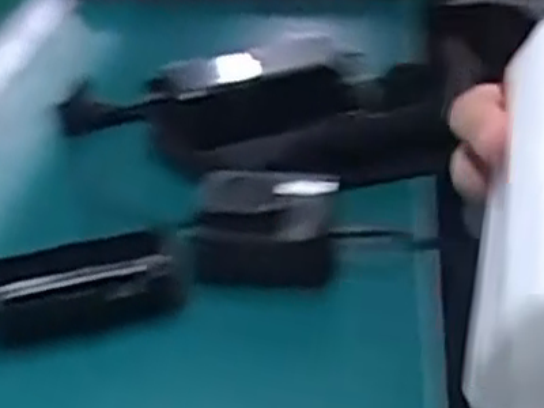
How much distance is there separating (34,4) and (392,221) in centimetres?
52.0

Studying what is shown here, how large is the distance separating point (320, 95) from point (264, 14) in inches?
9.66

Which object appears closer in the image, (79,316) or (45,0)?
(79,316)

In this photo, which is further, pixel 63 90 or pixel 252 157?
pixel 63 90

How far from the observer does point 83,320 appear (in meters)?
0.518

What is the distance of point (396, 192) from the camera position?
2.048 feet

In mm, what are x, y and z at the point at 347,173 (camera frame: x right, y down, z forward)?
(50, -20, 644)

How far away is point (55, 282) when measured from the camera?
0.534 metres

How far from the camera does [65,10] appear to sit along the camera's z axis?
0.954m

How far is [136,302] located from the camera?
1.703ft

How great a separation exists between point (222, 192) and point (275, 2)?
1.275ft

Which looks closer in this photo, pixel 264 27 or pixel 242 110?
pixel 242 110

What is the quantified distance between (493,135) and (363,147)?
0.346 m

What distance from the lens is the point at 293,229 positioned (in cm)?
53.8

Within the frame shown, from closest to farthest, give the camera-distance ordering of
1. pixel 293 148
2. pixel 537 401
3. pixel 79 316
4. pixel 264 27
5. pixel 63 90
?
pixel 537 401, pixel 79 316, pixel 293 148, pixel 63 90, pixel 264 27

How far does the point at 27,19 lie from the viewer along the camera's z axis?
3.031 feet

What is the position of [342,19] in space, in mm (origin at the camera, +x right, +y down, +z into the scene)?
(67, -175, 924)

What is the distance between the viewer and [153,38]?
93.6 centimetres

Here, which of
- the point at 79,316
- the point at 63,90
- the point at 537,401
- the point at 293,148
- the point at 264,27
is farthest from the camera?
the point at 264,27

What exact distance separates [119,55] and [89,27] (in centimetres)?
3.8

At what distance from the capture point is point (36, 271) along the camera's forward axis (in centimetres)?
54.0

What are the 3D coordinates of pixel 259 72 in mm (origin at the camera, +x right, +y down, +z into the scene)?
(-9, -93, 693)

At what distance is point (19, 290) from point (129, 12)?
0.455m
